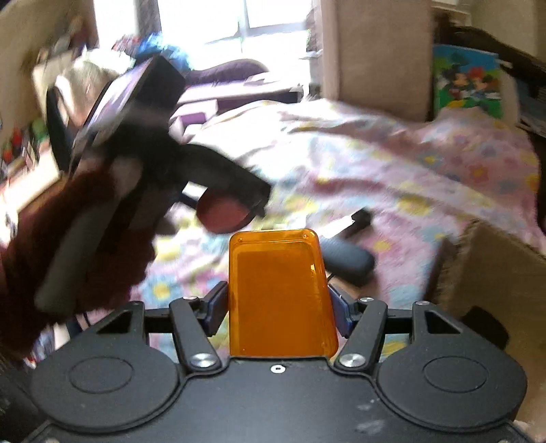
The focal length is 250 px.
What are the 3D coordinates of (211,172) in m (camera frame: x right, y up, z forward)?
(-0.045, 0.036, 0.163)

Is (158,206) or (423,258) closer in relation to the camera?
(158,206)

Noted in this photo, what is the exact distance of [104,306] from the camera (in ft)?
0.473

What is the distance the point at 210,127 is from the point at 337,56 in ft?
1.741

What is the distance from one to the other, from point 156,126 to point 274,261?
0.357 ft

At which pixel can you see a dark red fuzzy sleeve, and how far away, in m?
(61, 239), 0.108 m

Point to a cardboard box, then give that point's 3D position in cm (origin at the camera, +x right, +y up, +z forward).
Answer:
(495, 273), at (23.1, -5.0, 19.7)

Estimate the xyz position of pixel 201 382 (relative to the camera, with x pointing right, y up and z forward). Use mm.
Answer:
(-18, -36, 48)

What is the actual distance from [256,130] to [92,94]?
0.875 m

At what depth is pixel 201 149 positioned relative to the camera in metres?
0.152

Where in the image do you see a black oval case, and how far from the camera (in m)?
(348, 261), 0.290 m

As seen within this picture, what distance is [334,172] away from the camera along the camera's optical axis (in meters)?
0.480

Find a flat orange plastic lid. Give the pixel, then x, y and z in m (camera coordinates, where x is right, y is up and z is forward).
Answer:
(280,293), at (0.000, -0.032, 0.121)

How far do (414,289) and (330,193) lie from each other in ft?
0.730

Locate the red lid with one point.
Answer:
(222, 215)

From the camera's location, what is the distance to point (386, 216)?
1.208ft

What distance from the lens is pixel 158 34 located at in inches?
63.60

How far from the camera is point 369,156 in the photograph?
1.735 ft

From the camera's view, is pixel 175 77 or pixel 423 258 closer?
pixel 175 77

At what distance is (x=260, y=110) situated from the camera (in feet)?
2.963

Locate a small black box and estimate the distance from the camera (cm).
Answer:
[358, 218], 35.3 cm

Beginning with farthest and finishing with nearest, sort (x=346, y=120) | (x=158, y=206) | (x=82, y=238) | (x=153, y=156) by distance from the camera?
(x=346, y=120)
(x=158, y=206)
(x=153, y=156)
(x=82, y=238)

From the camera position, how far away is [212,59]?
1.856 m
